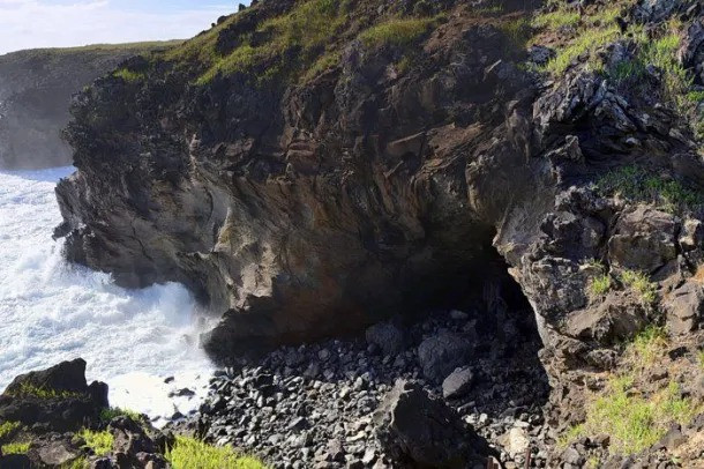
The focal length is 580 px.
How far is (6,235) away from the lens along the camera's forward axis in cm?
4259

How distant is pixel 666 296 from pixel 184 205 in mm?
21702

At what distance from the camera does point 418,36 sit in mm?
21578

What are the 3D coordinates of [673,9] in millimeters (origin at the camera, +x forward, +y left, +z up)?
(16562, -9253, 6462)

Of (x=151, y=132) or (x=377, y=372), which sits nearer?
(x=377, y=372)

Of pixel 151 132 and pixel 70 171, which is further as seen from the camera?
pixel 70 171

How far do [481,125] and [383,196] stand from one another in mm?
4289

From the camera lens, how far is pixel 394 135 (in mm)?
20156

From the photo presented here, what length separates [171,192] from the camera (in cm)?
2755

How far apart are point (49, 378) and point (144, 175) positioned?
12.7 meters

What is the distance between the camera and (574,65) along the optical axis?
56.5 ft

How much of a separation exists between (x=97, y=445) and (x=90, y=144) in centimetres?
1983

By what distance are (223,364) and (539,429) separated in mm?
12918

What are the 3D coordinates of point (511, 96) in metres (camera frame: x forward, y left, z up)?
(18.14, -5.04, 4.35)

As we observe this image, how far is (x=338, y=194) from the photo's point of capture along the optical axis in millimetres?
21156

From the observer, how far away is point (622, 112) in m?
14.9

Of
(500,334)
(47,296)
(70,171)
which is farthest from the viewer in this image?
(70,171)

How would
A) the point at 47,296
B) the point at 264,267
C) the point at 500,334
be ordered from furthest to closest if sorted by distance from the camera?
the point at 47,296 → the point at 264,267 → the point at 500,334

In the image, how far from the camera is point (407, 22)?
2255 cm

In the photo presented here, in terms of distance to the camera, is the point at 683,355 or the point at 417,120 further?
the point at 417,120

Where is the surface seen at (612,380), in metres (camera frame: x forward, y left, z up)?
(12.28, -5.56, -3.12)

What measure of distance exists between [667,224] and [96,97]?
89.7 ft

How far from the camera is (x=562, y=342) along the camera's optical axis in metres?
13.9
